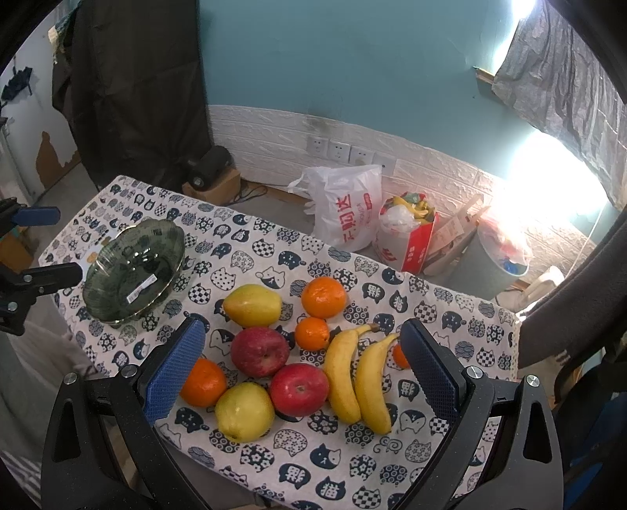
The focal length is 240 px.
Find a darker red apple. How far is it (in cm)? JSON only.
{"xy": [299, 388], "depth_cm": 24.7}
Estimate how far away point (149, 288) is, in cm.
38.1
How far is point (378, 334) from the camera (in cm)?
34.8
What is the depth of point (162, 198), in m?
0.520
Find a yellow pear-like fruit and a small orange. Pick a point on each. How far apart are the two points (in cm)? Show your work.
Yellow pear-like fruit: at (251, 305), depth ≈ 31.4 cm
Small orange: at (312, 332), depth ≈ 31.3 cm
Difference across the image ≈ 8.9 cm
Depth difference = 31.4 - 31.3 = 0.1 cm
Distance = sqrt(difference across the image^2 + depth difference^2) = sqrt(8.9^2 + 0.1^2) = 8.9 cm
